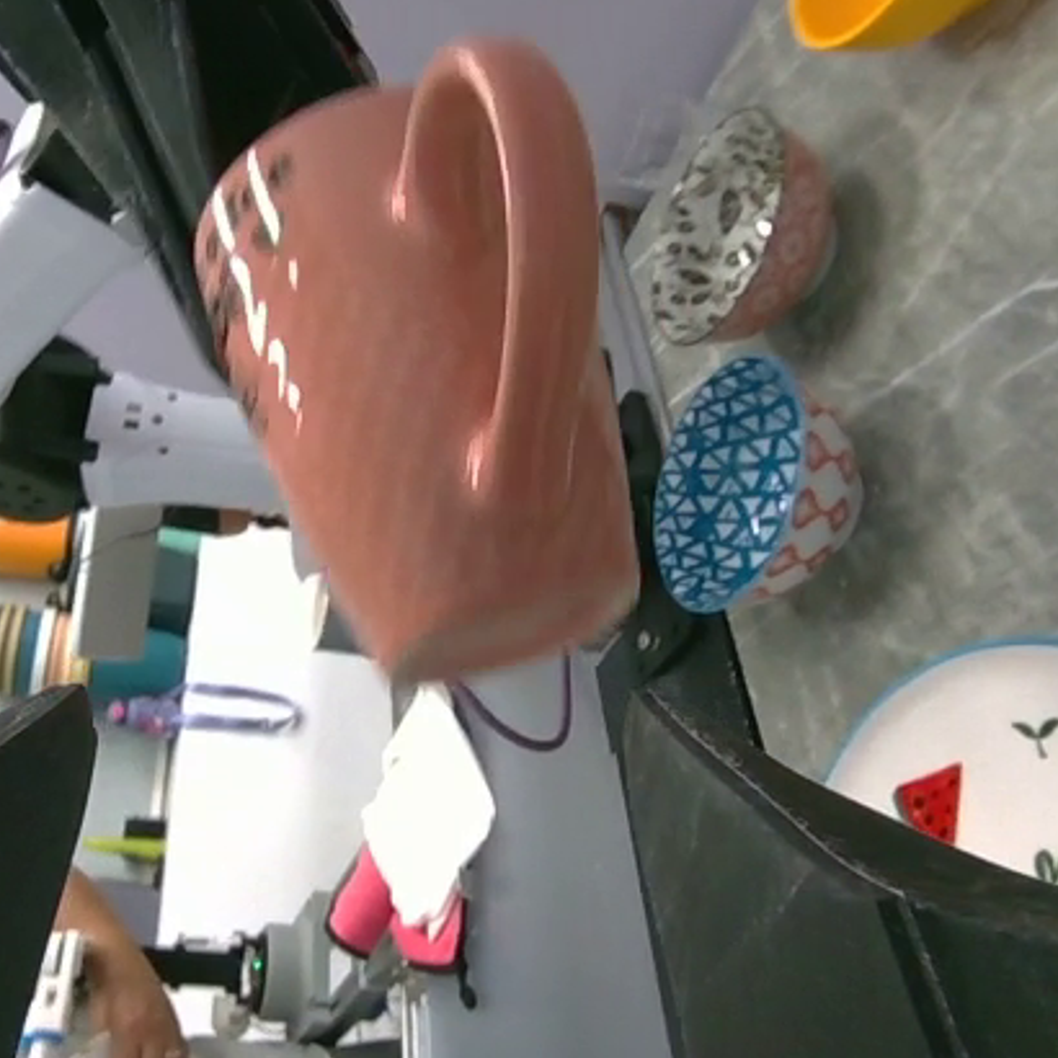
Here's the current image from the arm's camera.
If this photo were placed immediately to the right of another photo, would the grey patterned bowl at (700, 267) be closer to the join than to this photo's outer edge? no
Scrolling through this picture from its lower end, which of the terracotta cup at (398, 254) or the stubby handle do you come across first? the terracotta cup
